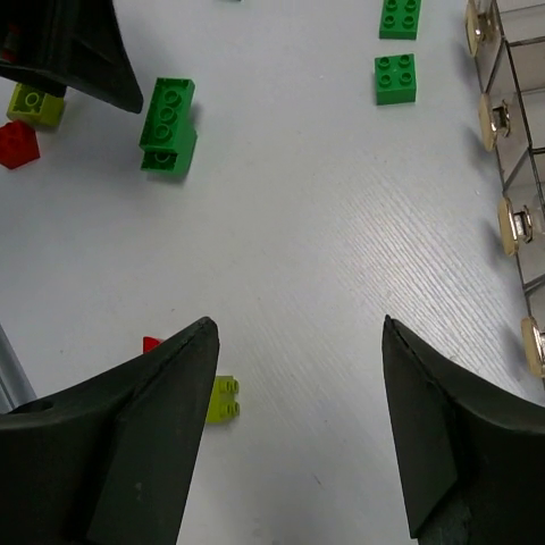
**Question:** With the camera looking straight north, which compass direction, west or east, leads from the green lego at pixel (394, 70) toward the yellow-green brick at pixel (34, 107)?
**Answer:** west

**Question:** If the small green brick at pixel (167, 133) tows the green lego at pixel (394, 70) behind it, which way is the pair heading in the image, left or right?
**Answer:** left

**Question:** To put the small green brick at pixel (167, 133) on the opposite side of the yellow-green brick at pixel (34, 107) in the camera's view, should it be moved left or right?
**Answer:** left

